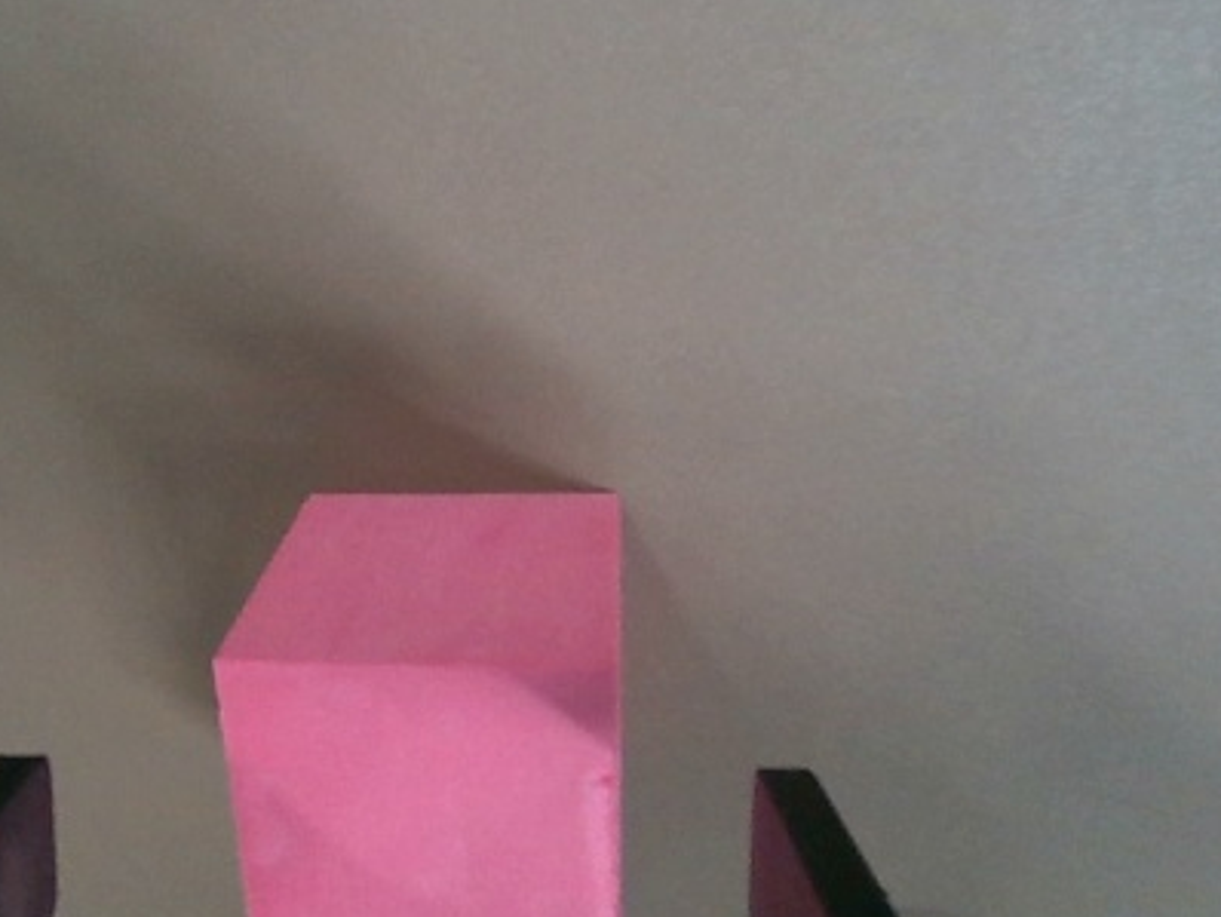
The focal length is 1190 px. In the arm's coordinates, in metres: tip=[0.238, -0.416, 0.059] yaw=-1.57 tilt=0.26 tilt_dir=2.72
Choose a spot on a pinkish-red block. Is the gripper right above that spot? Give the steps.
Pinkish-red block: pixel (424, 749)
Going straight down, the gripper lands at: (410, 800)
Offset right in the picture ≈ 0.002 m
Offset up in the picture ≈ 0.009 m
Picture right, in the arm's axes = (cos(yaw), sin(yaw)) = (cos(-1.57), sin(-1.57)) = (0.001, -1.000)
Picture up, in the arm's axes = (-sin(yaw), cos(yaw)) = (1.000, 0.001)
Move = offset right × picture right + offset up × picture up = 0.002 × (0.001, -1.000) + 0.009 × (1.000, 0.001) = (0.009, -0.002) m
Goal = tip + move = (0.238, -0.416) + (0.009, -0.002) = (0.247, -0.418) m
Distance to move = √(0.009² + (-0.002)²) = 0.009 m
Lined up (within 0.02 m)? 0.009 < 0.02, so yes
